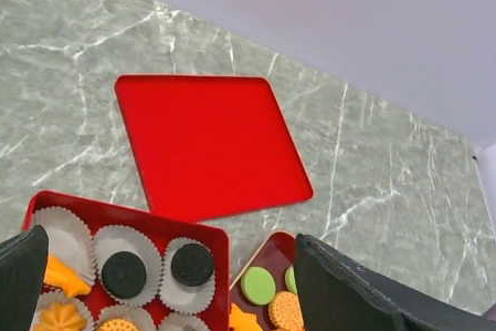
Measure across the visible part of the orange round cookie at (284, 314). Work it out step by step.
Physical span ≈ 4.4 cm
Edge pixels: (279, 291), (289, 330)
Span in the image = √((289 - 279)² + (330 - 291)²) = 40 px
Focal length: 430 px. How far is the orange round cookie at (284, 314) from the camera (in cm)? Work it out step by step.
Depth = focal length × physical span / span in the image = 430 × 4.4 / 40 = 47.3 cm
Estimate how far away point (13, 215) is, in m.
0.423
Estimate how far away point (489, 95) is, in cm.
77.3
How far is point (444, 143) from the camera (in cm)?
83.0
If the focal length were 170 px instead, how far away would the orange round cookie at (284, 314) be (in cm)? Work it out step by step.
Depth = focal length × physical span / span in the image = 170 × 4.4 / 40 = 18.7 cm
